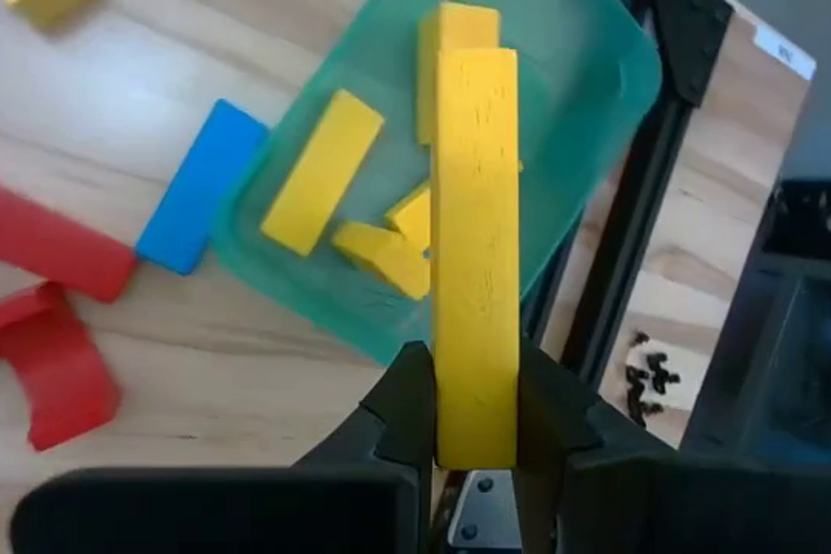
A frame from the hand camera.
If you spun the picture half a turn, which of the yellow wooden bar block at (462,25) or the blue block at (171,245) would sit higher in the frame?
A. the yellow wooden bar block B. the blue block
B.
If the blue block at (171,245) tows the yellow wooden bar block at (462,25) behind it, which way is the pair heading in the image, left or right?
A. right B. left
B.
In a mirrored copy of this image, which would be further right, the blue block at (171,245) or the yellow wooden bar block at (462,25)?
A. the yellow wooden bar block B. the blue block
B.
